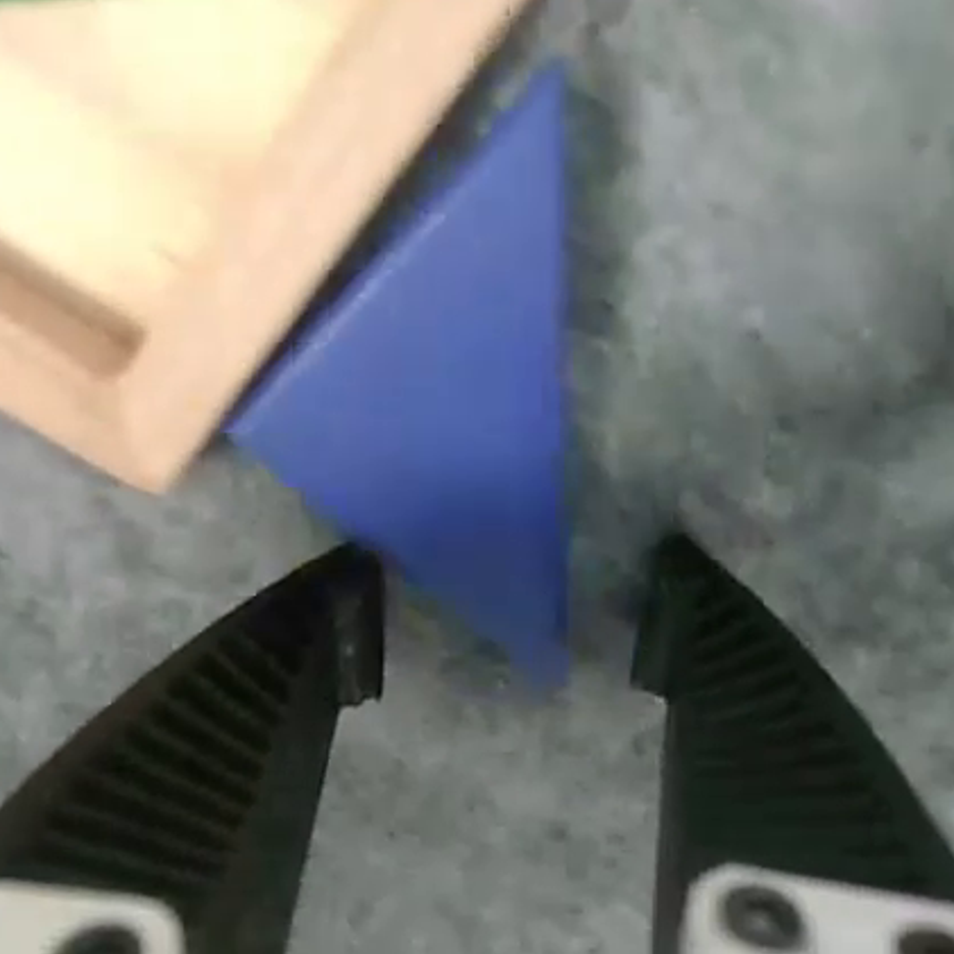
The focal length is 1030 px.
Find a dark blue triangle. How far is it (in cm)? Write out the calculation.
Position in the image: (449, 418)
Opposite edges: (263, 377), (562, 376)
Apparent size = √((562 - 263)² + (377 - 376)²) = 299 px
Real size ≈ 3.0 cm
Depth = focal length · real size / apparent size = 1030 · 3.0 / 299 = 10.3 cm
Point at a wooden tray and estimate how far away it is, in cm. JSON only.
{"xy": [327, 168], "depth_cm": 9.2}
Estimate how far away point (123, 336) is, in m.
0.103
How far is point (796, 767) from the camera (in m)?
0.090
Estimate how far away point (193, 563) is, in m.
0.119
